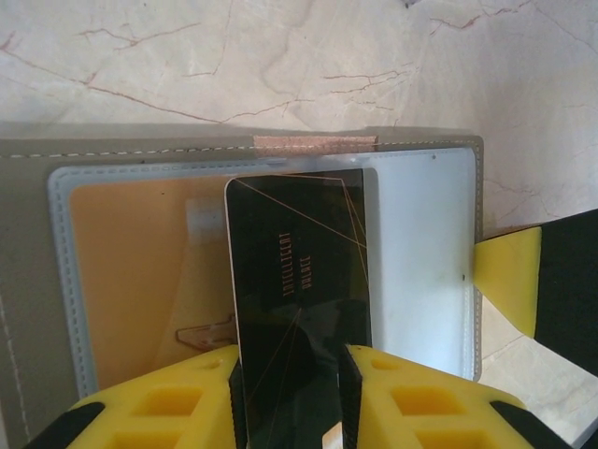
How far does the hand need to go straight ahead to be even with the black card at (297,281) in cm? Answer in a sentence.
The forward distance from the fingertips along the tool axis to the black card at (297,281) is 0.8 cm.
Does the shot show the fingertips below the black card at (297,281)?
Yes.
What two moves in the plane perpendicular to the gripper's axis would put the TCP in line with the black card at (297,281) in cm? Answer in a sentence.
Depth aside, aligning with the black card at (297,281) needs a move of 0.0 cm to the right and 2.0 cm up.
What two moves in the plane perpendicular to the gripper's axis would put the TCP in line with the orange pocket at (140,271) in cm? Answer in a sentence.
In the plane normal to the approach direction, the tool must move to align with the orange pocket at (140,271) by 3.6 cm to the left and 2.6 cm up.
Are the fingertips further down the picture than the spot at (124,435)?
No.
